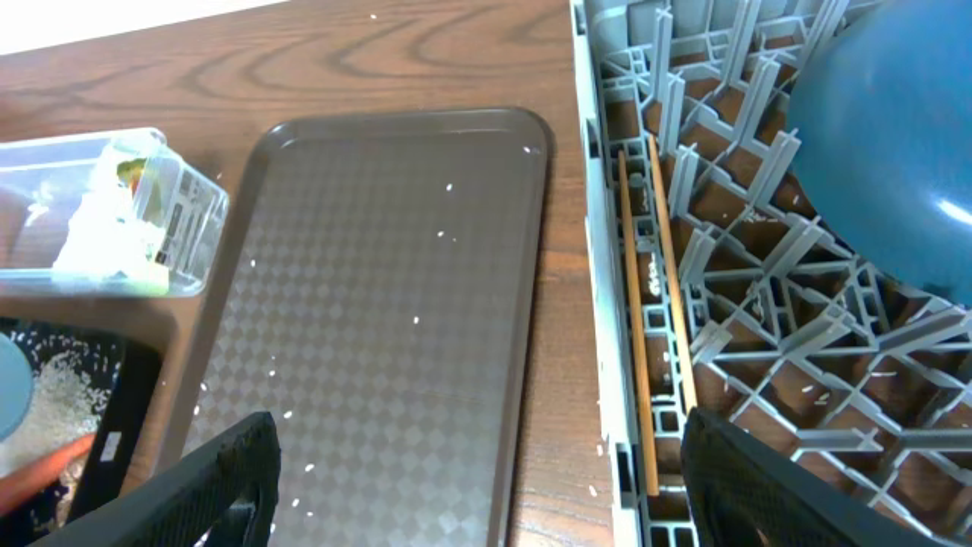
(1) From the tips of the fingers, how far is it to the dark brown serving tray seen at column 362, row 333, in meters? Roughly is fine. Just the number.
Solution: 0.32
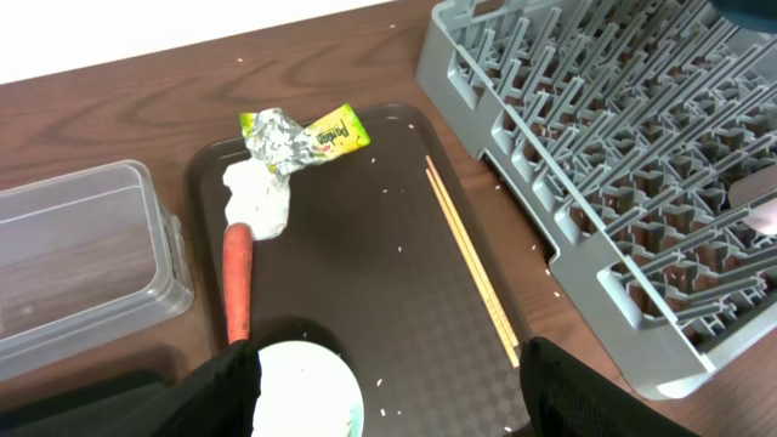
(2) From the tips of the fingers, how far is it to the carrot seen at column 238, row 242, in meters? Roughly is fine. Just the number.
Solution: 0.34
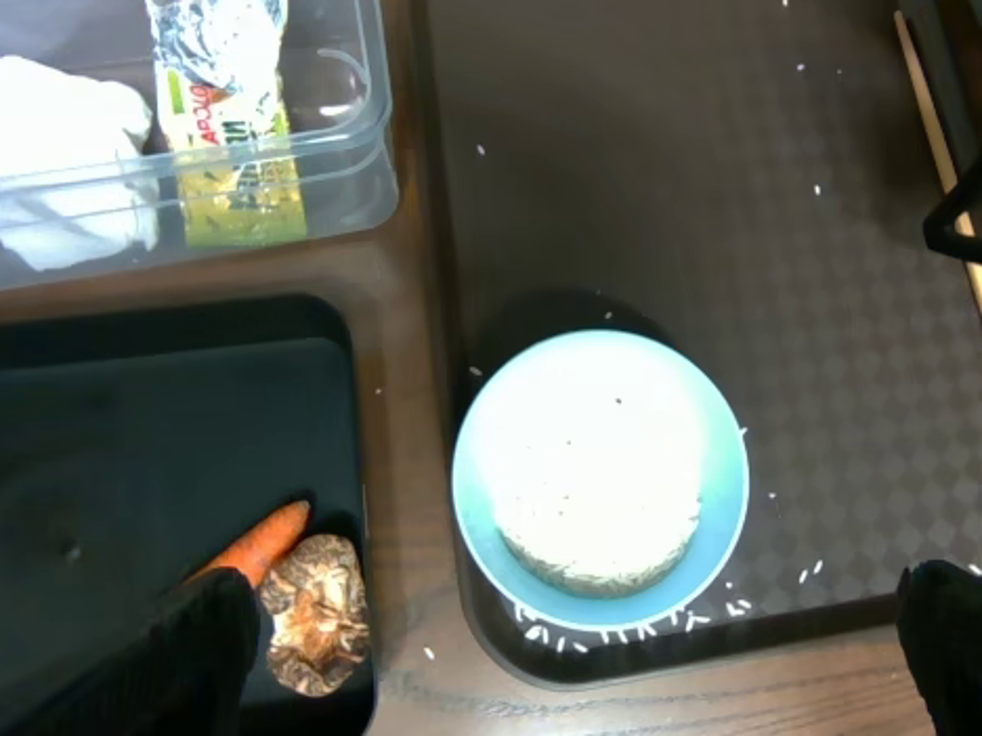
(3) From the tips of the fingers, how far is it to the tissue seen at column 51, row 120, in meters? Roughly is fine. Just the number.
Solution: 0.36
